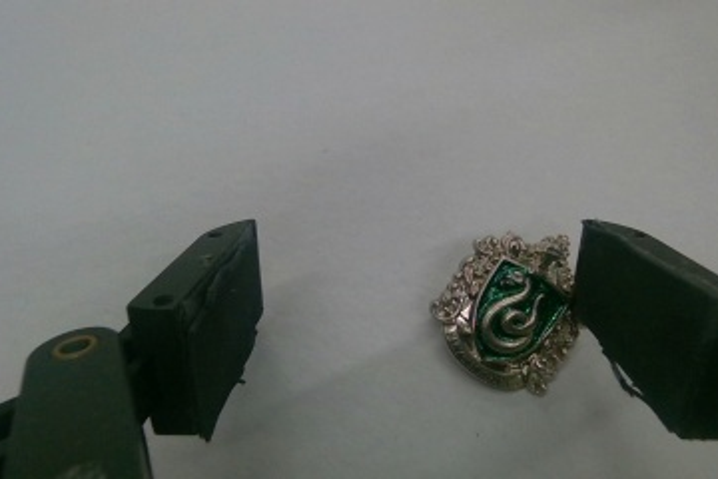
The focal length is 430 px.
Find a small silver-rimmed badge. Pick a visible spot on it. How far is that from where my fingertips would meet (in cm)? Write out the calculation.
Where the fingertips would meet: pixel (411, 247), depth ≈ 11.2 cm
Small silver-rimmed badge: pixel (501, 308), depth ≈ 10.8 cm
Ahead = object depth − fingertip depth = 10.8 − 11.2 = -0.4 cm
Right of the fingertips ≈ 2.2 cm
Down from the fingertips ≈ 1.5 cm
Straight-line distance = √(ahead² + right² + down²) = √((-0.4)² + 2.2² + 1.5²) = 2.7 cm
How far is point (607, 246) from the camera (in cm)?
8.5
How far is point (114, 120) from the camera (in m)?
0.142
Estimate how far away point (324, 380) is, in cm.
10.5
